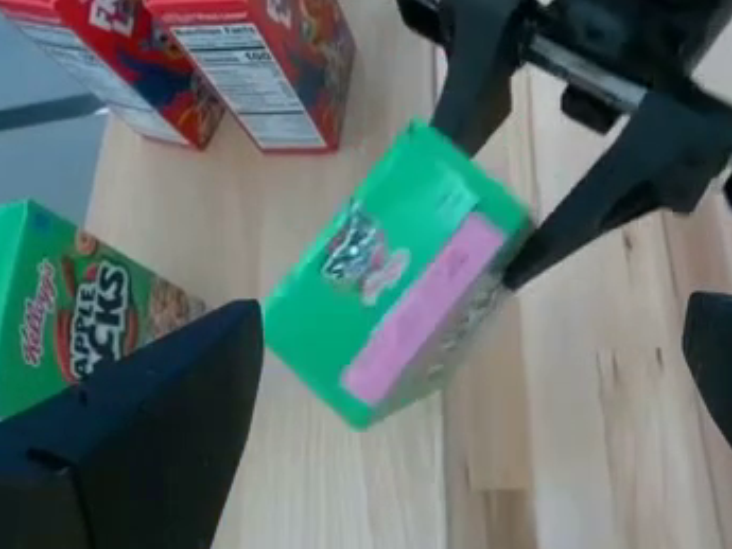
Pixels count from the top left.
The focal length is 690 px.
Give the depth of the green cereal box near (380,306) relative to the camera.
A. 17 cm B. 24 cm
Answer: A. 17 cm
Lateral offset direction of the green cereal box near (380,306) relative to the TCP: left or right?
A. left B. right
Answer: A. left
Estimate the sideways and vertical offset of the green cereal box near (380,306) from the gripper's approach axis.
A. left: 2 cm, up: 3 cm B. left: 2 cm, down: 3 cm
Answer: B. left: 2 cm, down: 3 cm
